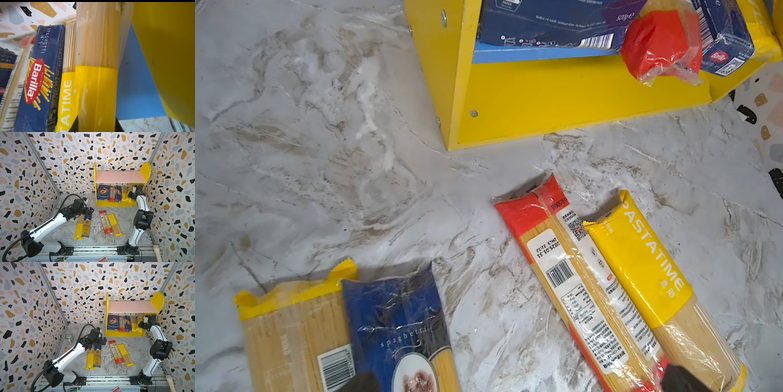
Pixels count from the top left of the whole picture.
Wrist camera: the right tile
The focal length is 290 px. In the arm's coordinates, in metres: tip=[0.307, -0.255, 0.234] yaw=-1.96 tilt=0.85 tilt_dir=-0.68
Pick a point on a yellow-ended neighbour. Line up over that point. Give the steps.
Yellow-ended neighbour: pixel (293, 354)
Going straight down, the gripper lands at: (454, 352)
Gap right in the image ≈ -0.130 m
Gap up in the image ≈ 0.004 m
Image right, in the arm's axes = (cos(yaw), sin(yaw)) = (cos(-1.96), sin(-1.96)) = (-0.379, -0.925)
Image up, in the arm's axes = (-sin(yaw), cos(yaw)) = (0.925, -0.379)
Move = gap right × image right + gap up × image up = -0.130 × (-0.379, -0.925) + 0.004 × (0.925, -0.379) = (0.053, 0.119) m
Goal = tip + move = (0.307, -0.255) + (0.053, 0.119) = (0.360, -0.136) m
Length of the move = √(0.053² + 0.119²) = 0.130 m
Lined up before moving (within 0.02 m)? 0.130 ≥ 0.02, so no
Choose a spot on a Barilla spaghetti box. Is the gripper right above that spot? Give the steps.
Barilla spaghetti box: pixel (724, 35)
Going straight down, the gripper lands at: (454, 352)
Gap right in the image ≈ 0.210 m
Gap up in the image ≈ 0.259 m
Image right, in the arm's axes = (cos(yaw), sin(yaw)) = (cos(-1.96), sin(-1.96)) = (-0.379, -0.925)
Image up, in the arm's axes = (-sin(yaw), cos(yaw)) = (0.925, -0.379)
Move = gap right × image right + gap up × image up = 0.210 × (-0.379, -0.925) + 0.259 × (0.925, -0.379) = (0.160, -0.292) m
Goal = tip + move = (0.307, -0.255) + (0.160, -0.292) = (0.467, -0.547) m
Length of the move = √(0.160² + (-0.292)²) = 0.333 m
Lined up (within 0.02 m)? 0.333 ≥ 0.02, so no
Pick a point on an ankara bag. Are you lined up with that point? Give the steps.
Ankara bag: pixel (408, 354)
Going straight down, the gripper lands at: (454, 352)
Gap right in the image ≈ -0.043 m
Gap up in the image ≈ 0.001 m
Image right, in the arm's axes = (cos(yaw), sin(yaw)) = (cos(-1.96), sin(-1.96)) = (-0.379, -0.925)
Image up, in the arm's axes = (-sin(yaw), cos(yaw)) = (0.925, -0.379)
Move = gap right × image right + gap up × image up = -0.043 × (-0.379, -0.925) + 0.001 × (0.925, -0.379) = (0.017, 0.039) m
Goal = tip + move = (0.307, -0.255) + (0.017, 0.039) = (0.324, -0.216) m
Length of the move = √(0.017² + 0.039²) = 0.043 m
Lined up (within 0.02 m)? 0.043 ≥ 0.02, so no
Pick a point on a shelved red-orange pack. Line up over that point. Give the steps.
Shelved red-orange pack: pixel (660, 46)
Going straight down, the gripper lands at: (454, 352)
Gap right in the image ≈ 0.142 m
Gap up in the image ≈ 0.234 m
Image right, in the arm's axes = (cos(yaw), sin(yaw)) = (cos(-1.96), sin(-1.96)) = (-0.379, -0.925)
Image up, in the arm's axes = (-sin(yaw), cos(yaw)) = (0.925, -0.379)
Move = gap right × image right + gap up × image up = 0.142 × (-0.379, -0.925) + 0.234 × (0.925, -0.379) = (0.163, -0.220) m
Goal = tip + move = (0.307, -0.255) + (0.163, -0.220) = (0.470, -0.475) m
Length of the move = √(0.163² + (-0.220)²) = 0.274 m
Lined up before moving (within 0.02 m)? 0.274 ≥ 0.02, so no
